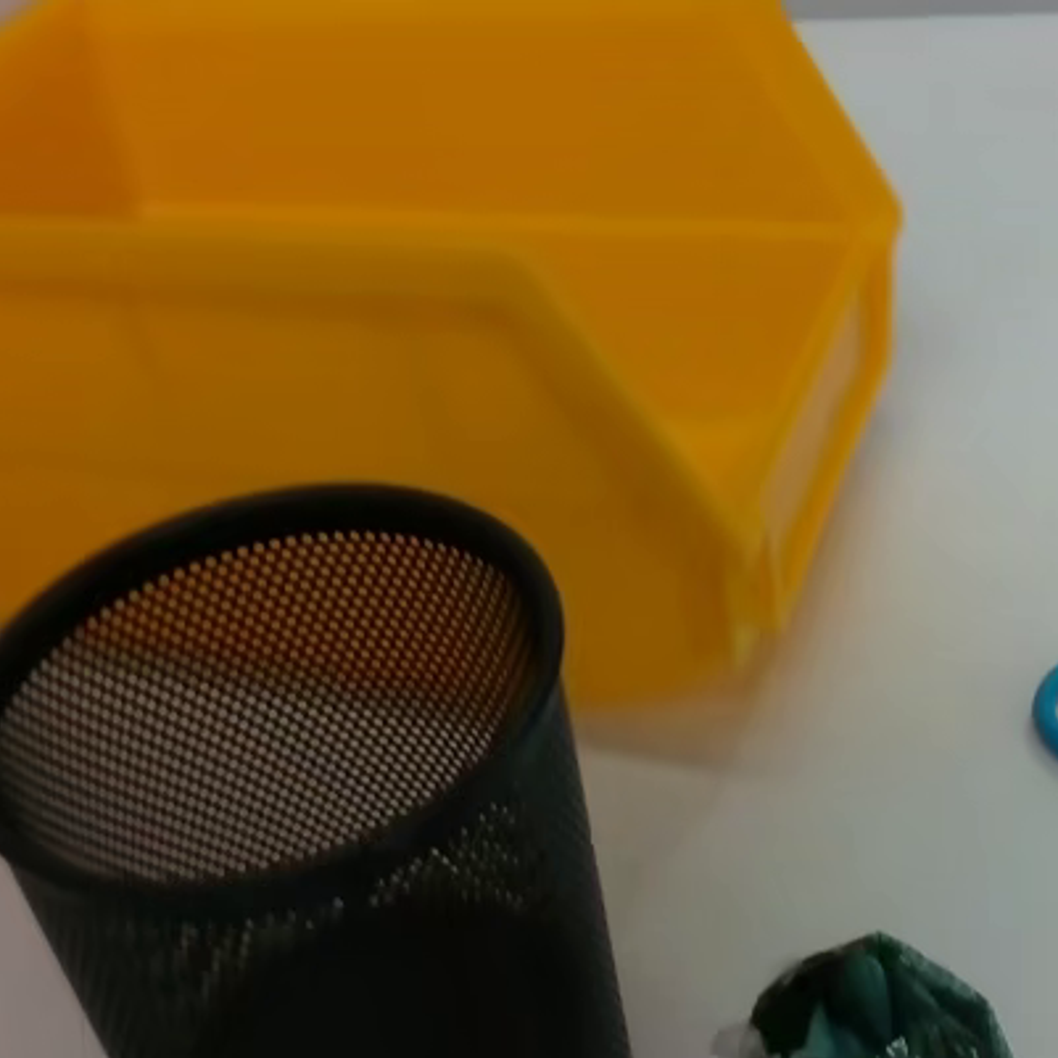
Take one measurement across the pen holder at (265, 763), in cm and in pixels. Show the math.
Actual span ≈ 7.3 cm
Edge pixels: (46, 933), (589, 848)
Span in the image = √((589 - 46)² + (933 - 848)²) = 550 px
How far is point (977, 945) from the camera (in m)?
0.289
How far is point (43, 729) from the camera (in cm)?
23.2
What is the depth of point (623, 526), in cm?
29.9
